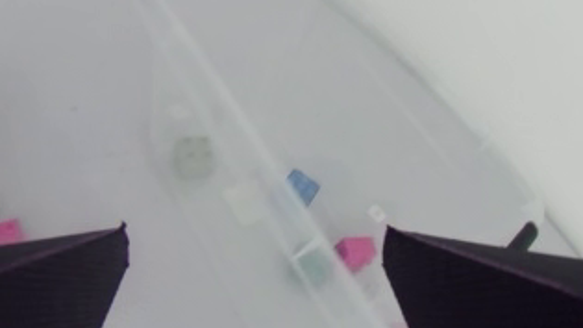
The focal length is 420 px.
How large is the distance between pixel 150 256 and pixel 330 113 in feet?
0.91

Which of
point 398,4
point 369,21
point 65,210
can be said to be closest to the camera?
point 65,210

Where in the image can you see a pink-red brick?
(352, 254)

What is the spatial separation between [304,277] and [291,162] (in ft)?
0.86

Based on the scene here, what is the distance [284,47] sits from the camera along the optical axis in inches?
15.66

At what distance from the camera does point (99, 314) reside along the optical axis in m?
0.08

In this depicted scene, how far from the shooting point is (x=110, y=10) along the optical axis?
1.565 ft

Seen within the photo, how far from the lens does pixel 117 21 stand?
0.47 meters

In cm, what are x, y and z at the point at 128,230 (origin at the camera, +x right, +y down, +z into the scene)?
(-13.4, 5.7, 33.0)

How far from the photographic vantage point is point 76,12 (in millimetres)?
452

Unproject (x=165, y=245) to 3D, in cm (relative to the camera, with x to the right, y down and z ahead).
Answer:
(-10.3, 6.9, 33.5)

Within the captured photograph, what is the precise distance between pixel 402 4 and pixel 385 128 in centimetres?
22.4

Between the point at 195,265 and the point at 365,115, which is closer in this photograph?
the point at 195,265

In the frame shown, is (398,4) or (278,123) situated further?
(398,4)

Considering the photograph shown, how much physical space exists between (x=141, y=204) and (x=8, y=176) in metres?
0.12

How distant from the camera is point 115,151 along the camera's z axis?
368 mm

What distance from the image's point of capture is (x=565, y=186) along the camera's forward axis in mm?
538

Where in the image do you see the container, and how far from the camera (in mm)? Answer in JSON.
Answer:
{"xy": [243, 41], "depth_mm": 361}

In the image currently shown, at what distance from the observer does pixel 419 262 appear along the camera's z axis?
0.09m
